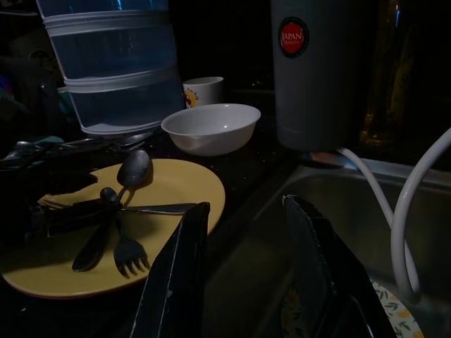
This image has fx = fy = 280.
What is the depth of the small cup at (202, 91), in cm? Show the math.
Real size ≈ 7.5 cm
Edges: (185, 94), (222, 89)
Apparent size = √((222 - 185)² + (94 - 89)²) = 37 px
Depth = focal length × real size / apparent size = 280 × 7.5 / 37 = 56.8 cm
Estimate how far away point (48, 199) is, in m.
0.306
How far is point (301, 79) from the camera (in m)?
0.370
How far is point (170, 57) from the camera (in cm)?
58.2
